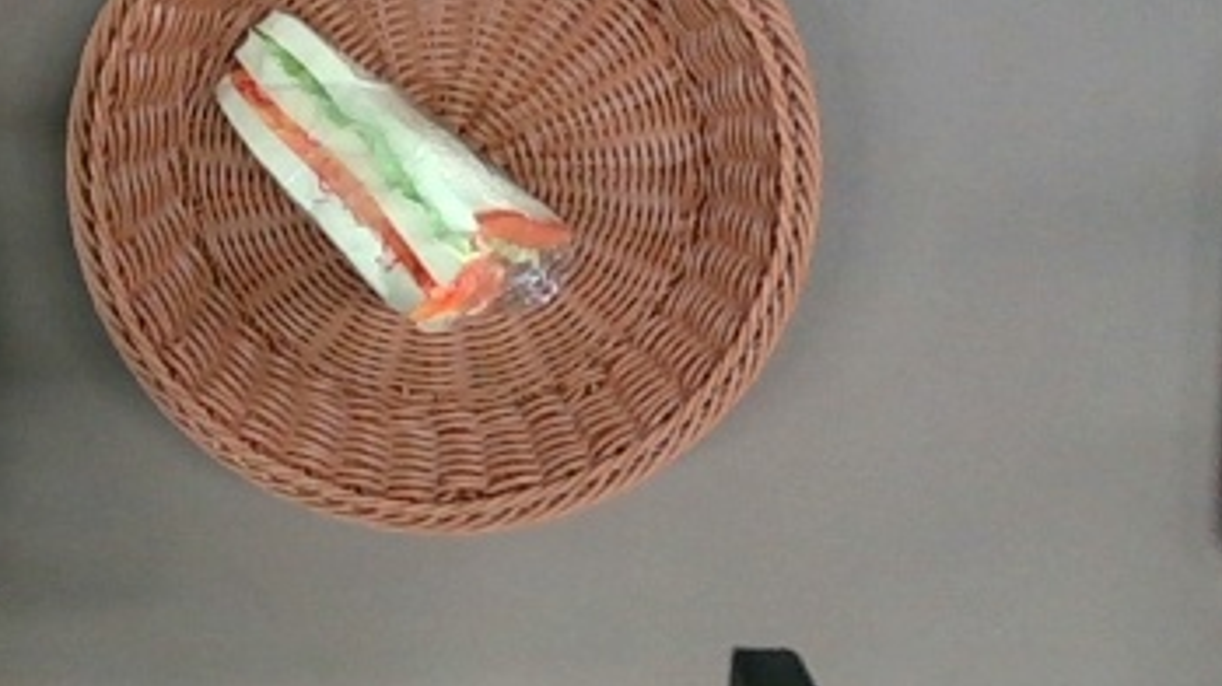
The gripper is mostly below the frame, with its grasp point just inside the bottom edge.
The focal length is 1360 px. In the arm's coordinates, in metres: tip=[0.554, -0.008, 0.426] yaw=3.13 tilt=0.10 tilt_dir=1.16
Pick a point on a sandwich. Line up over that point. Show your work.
Sandwich: at (386, 180)
Where the gripper would land: (434, 146)
Gap right in the image ≈ -0.017 m
Gap up in the image ≈ -0.010 m
Image right, in the arm's axes = (cos(yaw), sin(yaw)) = (cos(3.13), sin(3.13)) = (-1.000, 0.012)
Image up, in the arm's axes = (-sin(yaw), cos(yaw)) = (-0.012, -1.000)
Move = gap right × image right + gap up × image up = -0.017 × (-1.000, 0.012) + (-0.010) × (-0.012, -1.000) = (0.017, 0.010) m
New position = tip + move = (0.554, -0.008) + (0.017, 0.010) = (0.571, 0.002) m
Length of the move = √(0.017² + 0.010²) = 0.01972 m
Lined up to begin with (within 0.02 m)? 0.01972 < 0.02, so yes
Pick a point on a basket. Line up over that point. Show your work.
Basket: at (674, 8)
Where the gripper would land: (434, 146)
Gap right in the image ≈ 0.093 m
Gap up in the image ≈ 0.042 m
Image right, in the arm's axes = (cos(yaw), sin(yaw)) = (cos(3.13), sin(3.13)) = (-1.000, 0.012)
Image up, in the arm's axes = (-sin(yaw), cos(yaw)) = (-0.012, -1.000)
Move = gap right × image right + gap up × image up = 0.093 × (-1.000, 0.012) + 0.042 × (-0.012, -1.000) = (-0.094, -0.041) m
New position = tip + move = (0.554, -0.008) + (-0.094, -0.041) = (0.460, -0.049) m
Length of the move = √((-0.094)² + (-0.041)²) = 0.103 m
Lined up to begin with (within 0.02 m)? 0.103 ≥ 0.02, so no
